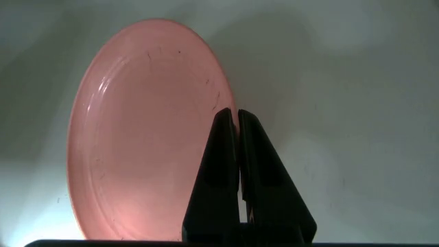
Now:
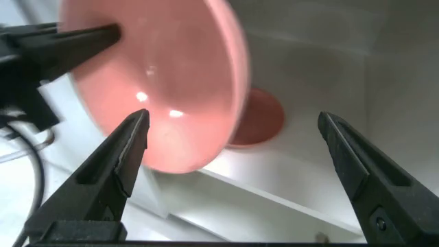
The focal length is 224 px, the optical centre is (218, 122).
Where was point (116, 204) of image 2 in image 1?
on the gripper
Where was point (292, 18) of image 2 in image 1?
out of view
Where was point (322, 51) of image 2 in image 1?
out of view
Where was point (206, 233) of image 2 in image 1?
out of view
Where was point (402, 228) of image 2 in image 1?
on the gripper
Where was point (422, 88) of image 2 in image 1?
out of view
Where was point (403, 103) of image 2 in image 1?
out of view
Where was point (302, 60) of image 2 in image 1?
out of view
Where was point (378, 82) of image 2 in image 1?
out of view
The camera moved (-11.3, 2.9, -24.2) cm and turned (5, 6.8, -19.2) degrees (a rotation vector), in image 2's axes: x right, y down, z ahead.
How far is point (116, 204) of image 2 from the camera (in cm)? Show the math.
In image 1: it moves with the camera, so can't triangulate
Depth by eye ~ 8.7 cm
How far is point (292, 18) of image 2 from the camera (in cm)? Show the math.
In image 1: out of view, so can't triangulate
Depth by eye ~ 60.1 cm
